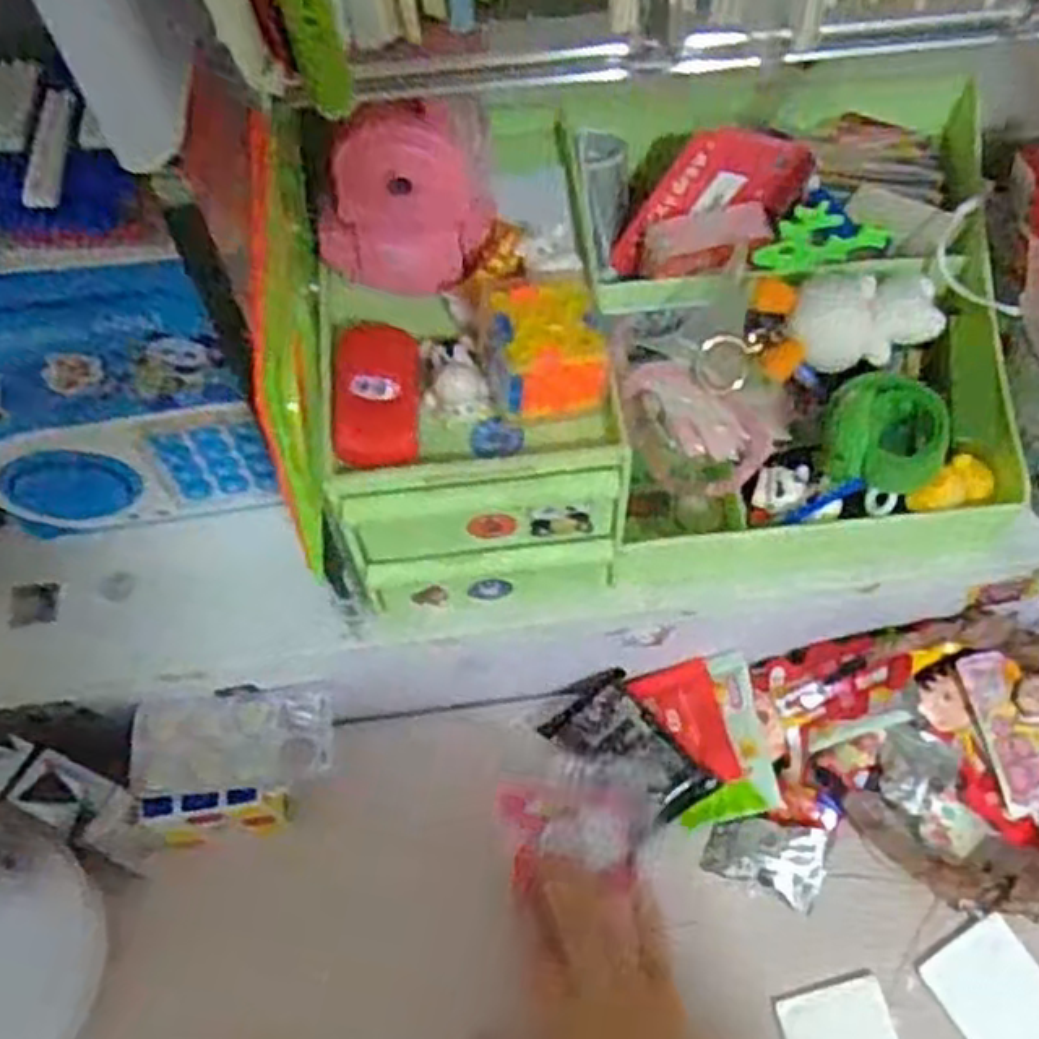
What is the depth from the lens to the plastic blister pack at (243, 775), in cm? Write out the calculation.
Opposite edges: (128, 764), (331, 764)
Actual size across the view: about 9.6 cm
Size in the image = 331 - 128 = 203 px
Focal length: about 1100 px
Depth = focal length * actual size / size in the image = 1100 * 9.6 / 203 = 52.0 cm
